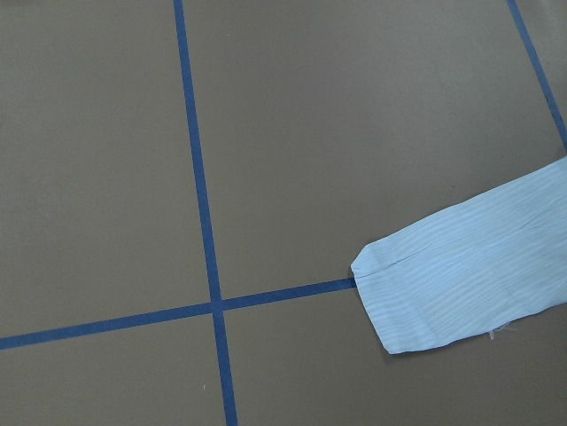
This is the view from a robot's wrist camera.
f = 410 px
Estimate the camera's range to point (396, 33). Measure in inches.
18.8 in, roughly.

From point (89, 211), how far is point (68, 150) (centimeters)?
It comes to 7.0 cm.

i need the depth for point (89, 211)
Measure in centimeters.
40.4 cm.

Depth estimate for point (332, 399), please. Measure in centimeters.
Roughly 37.1 cm.

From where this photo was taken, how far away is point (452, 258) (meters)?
Its depth is about 0.409 m.

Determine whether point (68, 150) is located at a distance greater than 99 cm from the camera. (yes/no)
no

